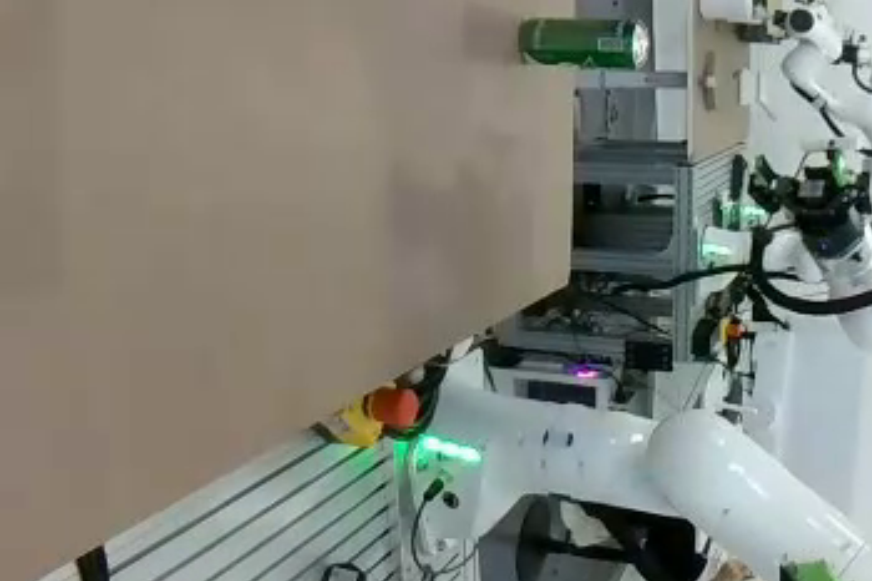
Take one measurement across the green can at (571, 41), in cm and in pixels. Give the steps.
Real span ≈ 14.2 cm
Opposite edges: (518, 39), (648, 46)
Span in the image = √((648 - 518)² + (46 - 39)²) = 130 px
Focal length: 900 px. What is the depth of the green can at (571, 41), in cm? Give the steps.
Depth = focal length × real span / span in the image = 900 × 14.2 / 130 = 98.3 cm
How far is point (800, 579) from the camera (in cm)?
13.1
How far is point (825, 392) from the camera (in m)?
3.366
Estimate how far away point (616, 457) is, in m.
1.065
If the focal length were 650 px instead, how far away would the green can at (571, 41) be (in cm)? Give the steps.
Depth = focal length × real span / span in the image = 650 × 14.2 / 130 = 71.0 cm
